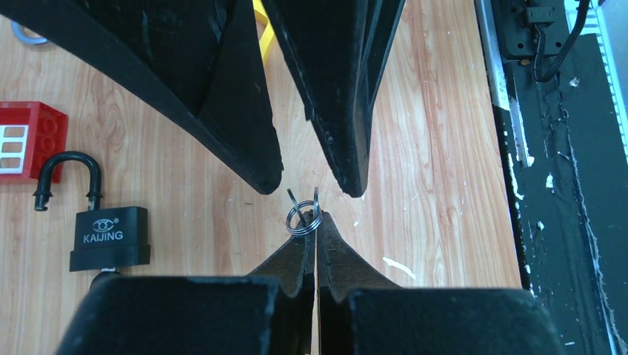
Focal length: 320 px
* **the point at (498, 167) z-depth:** 30.5 centimeters
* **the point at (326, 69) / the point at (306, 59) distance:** 0.5 centimeters
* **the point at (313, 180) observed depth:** 29.4 centimeters
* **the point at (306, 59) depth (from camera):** 6.2 centimeters
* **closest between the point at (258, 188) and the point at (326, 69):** The point at (326, 69)
